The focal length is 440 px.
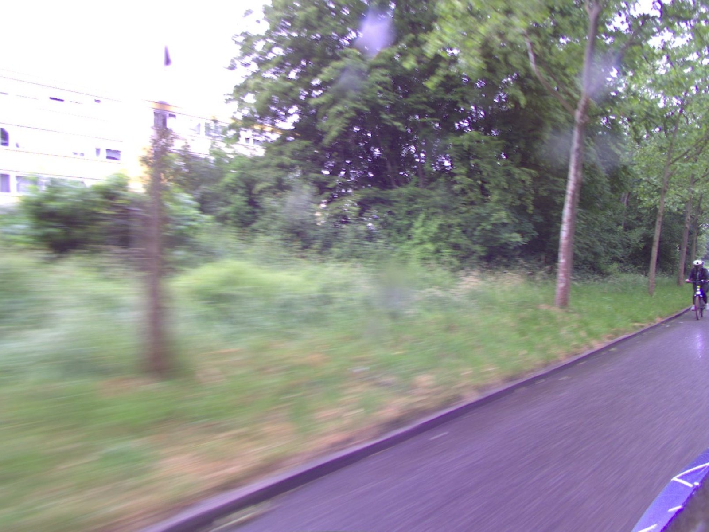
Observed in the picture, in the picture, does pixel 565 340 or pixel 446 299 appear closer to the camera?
pixel 565 340

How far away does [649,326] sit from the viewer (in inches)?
428

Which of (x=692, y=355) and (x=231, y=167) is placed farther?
(x=231, y=167)

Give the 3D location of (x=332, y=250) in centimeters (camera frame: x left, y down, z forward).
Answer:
(70, -48, 1382)

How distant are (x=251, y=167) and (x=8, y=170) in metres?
17.9

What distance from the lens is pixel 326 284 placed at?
8.93m

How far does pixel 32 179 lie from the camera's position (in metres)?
9.21

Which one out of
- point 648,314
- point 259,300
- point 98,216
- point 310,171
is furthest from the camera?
point 310,171

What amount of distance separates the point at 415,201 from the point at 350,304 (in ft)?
33.5

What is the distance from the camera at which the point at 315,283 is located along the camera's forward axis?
28.1 feet

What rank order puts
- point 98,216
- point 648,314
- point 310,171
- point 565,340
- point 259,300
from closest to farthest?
point 259,300
point 565,340
point 98,216
point 648,314
point 310,171

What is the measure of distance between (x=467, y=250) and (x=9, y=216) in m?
14.1

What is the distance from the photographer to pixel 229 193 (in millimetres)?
16140

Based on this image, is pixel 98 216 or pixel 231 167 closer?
pixel 98 216

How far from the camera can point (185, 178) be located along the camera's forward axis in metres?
17.8

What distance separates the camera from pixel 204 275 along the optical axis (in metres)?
7.28

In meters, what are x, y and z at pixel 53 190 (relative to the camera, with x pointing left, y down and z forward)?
(6.87, -1.65, 9.71)

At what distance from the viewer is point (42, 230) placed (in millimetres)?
9561

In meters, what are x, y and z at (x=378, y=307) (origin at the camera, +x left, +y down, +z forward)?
(-0.45, 0.78, 8.53)

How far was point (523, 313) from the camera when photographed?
9.72 metres

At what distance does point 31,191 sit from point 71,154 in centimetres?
1902

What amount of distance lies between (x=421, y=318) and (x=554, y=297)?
5.02m

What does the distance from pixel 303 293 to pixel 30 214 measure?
6913mm
